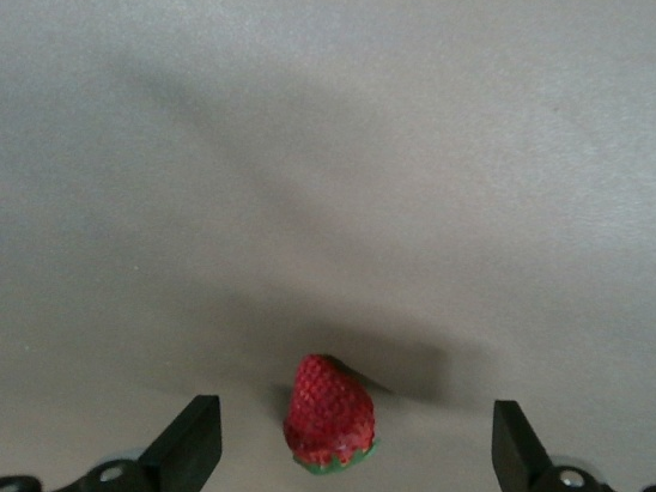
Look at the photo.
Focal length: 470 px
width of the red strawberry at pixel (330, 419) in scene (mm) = 28
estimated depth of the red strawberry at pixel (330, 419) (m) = 0.149
